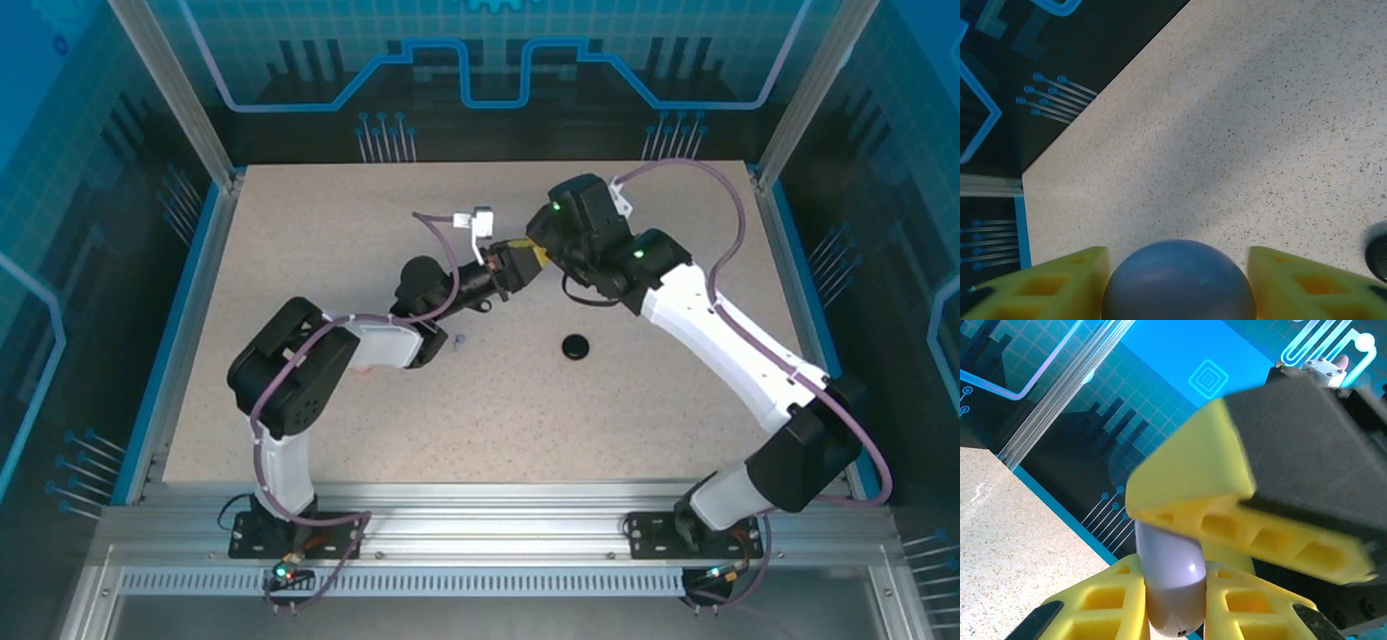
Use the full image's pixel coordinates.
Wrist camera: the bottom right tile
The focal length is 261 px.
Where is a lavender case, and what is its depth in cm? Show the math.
Location: (1170, 560)
Edges: (1144, 580), (1206, 569)
Span in the image = √((1206 − 1144)² + (580 − 569)²) = 63 px
True span ≈ 1.8 cm
Depth = focal length × true span ÷ span in the image = 261 × 1.8 ÷ 63 = 7.5 cm
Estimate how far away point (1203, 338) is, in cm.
61.7
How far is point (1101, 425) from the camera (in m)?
0.655
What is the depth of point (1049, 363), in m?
0.574
